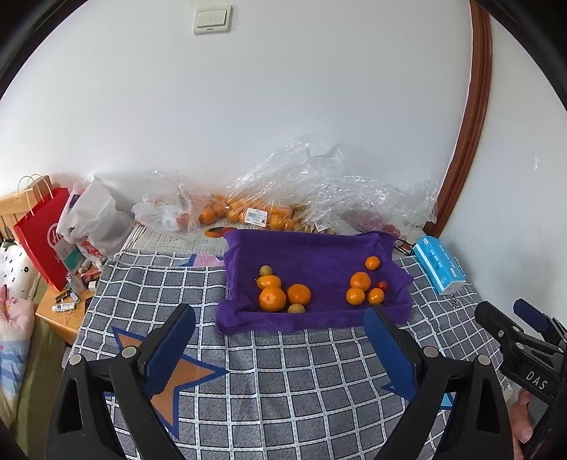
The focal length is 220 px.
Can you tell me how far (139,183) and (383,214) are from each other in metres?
0.68

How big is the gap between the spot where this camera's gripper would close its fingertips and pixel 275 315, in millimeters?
195

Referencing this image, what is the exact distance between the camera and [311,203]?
521 mm

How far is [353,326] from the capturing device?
1.136ft

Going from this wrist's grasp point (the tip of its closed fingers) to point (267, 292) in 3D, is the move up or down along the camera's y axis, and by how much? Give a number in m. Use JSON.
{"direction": "down", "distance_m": 0.038}

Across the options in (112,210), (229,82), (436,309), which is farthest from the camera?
(112,210)

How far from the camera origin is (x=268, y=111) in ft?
1.50

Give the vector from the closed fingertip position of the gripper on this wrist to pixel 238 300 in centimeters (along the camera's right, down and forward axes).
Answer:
(-6.2, 4.9, 19.1)

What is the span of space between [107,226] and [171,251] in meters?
0.25

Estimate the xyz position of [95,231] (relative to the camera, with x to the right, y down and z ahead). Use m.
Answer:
(-0.490, -0.040, 0.426)

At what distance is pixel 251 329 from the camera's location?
319 mm

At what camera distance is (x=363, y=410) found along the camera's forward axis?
22.4 cm

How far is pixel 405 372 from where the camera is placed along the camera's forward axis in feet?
0.21

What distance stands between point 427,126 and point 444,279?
1.485ft

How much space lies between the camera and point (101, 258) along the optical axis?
469 millimetres

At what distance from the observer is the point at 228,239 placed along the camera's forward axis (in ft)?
1.48

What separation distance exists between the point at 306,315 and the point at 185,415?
23.2 cm

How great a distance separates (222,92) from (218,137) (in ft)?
0.40

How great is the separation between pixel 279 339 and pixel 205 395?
0.466ft

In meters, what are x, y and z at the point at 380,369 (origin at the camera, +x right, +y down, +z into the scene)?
(0.162, 0.199, 0.282)

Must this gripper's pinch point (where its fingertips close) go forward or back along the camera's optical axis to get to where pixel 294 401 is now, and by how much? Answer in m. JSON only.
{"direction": "forward", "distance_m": 0.107}

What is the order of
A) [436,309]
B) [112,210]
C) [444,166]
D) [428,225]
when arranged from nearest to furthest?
[436,309]
[112,210]
[444,166]
[428,225]

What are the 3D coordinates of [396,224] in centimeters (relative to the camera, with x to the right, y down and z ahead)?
(34.1, -6.3, 57.3)

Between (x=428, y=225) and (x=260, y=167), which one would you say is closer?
(x=260, y=167)

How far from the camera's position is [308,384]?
0.26m

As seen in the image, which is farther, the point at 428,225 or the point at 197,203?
the point at 428,225

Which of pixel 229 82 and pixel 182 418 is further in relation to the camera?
pixel 229 82
